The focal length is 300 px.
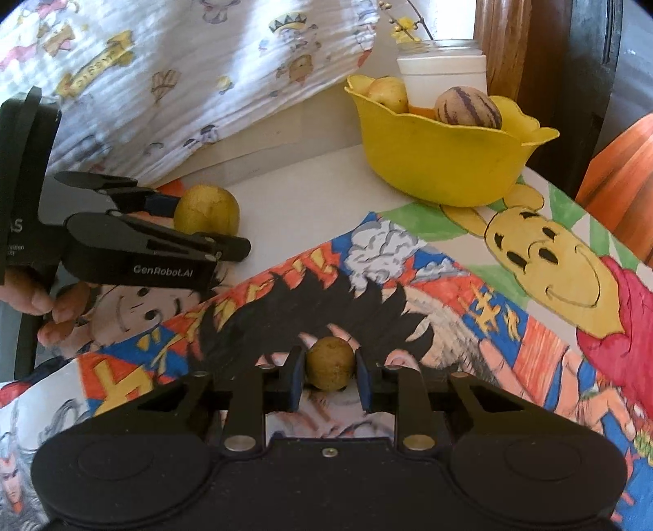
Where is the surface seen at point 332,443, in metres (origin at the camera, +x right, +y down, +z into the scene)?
(0.000, 0.033, 0.057)

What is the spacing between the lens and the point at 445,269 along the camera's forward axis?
0.205 meters

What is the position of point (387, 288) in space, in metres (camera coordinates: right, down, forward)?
(0.039, 0.005, 0.207)

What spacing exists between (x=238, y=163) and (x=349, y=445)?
306mm

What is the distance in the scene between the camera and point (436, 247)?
239 mm

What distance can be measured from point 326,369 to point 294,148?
0.912 feet

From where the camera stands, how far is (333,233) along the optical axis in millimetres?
248

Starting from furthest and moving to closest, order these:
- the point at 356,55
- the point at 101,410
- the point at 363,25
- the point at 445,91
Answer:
the point at 356,55, the point at 363,25, the point at 445,91, the point at 101,410

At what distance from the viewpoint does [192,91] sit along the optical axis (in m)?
0.206

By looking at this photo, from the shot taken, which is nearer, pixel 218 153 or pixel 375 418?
pixel 375 418

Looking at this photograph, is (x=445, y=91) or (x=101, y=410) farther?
(x=445, y=91)

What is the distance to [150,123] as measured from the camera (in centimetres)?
19.7

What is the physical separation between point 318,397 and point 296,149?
279mm

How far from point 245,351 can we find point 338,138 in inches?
11.24

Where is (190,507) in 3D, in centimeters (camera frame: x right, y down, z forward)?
(-2.3, 3.8, 3.6)

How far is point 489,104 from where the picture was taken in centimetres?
17.2

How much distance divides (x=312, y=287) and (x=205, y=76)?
0.204m

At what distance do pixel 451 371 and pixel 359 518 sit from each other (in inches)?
5.62

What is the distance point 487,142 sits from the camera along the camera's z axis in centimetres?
18.7

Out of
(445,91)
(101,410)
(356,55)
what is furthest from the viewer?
(356,55)

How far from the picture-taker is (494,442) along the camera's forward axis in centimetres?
5.1

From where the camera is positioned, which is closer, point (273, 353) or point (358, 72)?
point (273, 353)

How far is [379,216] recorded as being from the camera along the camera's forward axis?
0.834ft
